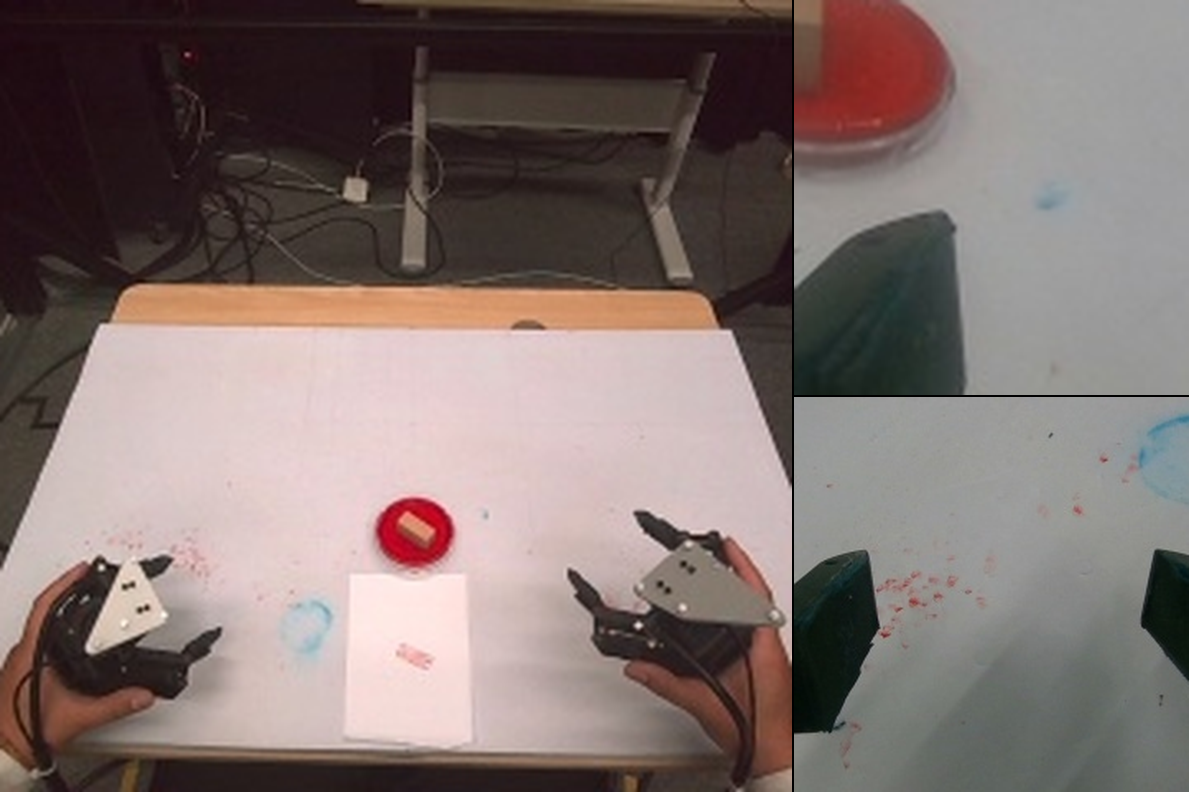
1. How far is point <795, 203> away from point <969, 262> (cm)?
5 cm.
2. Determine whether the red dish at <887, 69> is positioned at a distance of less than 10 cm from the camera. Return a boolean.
False
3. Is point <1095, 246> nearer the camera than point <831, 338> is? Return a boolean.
False
